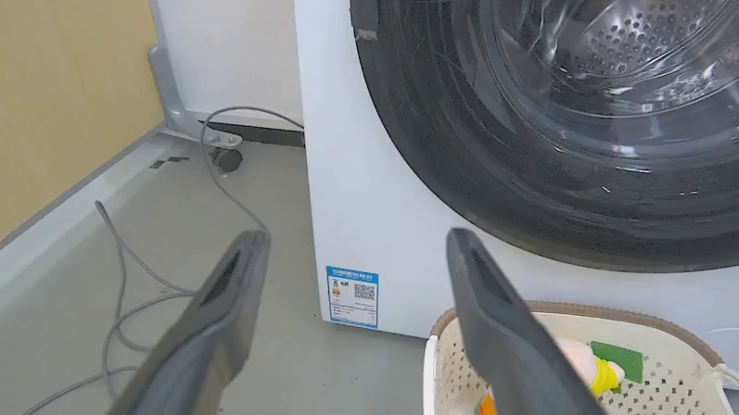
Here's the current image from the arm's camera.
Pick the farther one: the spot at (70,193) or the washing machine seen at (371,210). The spot at (70,193), by depth.
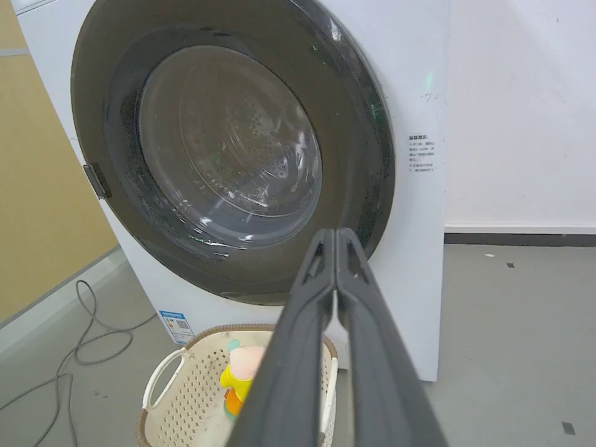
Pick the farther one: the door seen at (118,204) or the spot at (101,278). The spot at (101,278), by depth.
